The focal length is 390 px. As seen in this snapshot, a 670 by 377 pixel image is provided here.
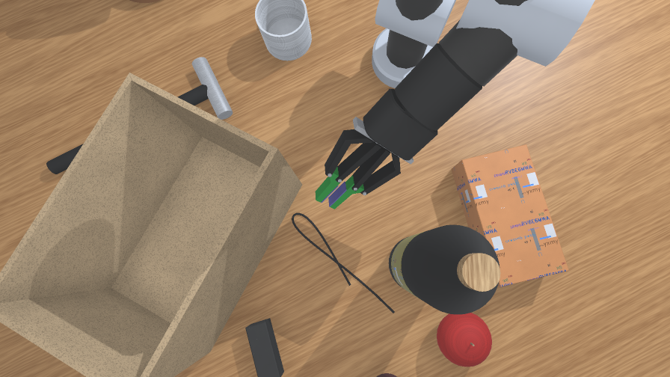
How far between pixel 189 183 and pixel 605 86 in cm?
71.9

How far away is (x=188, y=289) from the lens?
0.619m

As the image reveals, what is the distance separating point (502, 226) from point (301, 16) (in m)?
0.476

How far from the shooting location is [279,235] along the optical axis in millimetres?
631

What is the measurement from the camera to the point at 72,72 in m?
0.696

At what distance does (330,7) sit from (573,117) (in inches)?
18.10

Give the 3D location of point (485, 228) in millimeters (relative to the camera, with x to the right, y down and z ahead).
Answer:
(217, 58, 557)

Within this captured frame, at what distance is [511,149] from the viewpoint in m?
0.575

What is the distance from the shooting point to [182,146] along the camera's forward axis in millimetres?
619

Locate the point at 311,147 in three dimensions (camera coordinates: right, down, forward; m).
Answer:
(-0.040, -0.069, 0.654)

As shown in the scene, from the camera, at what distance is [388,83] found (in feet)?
2.148

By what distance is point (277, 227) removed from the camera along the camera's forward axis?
0.621 metres

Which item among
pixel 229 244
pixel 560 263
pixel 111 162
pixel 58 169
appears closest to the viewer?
pixel 229 244

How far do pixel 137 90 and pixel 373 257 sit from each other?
0.407 m

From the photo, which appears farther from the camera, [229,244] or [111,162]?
[111,162]

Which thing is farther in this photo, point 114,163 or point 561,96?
point 561,96

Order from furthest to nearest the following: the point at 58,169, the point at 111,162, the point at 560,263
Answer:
the point at 58,169
the point at 560,263
the point at 111,162

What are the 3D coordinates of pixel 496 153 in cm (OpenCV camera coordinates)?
(24.0, -5.2, 57.5)

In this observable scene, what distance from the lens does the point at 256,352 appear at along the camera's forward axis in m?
0.567

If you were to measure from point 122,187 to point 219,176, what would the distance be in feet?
0.512

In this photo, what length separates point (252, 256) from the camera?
558 millimetres

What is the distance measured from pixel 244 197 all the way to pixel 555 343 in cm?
51.6

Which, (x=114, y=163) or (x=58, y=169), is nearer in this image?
(x=114, y=163)
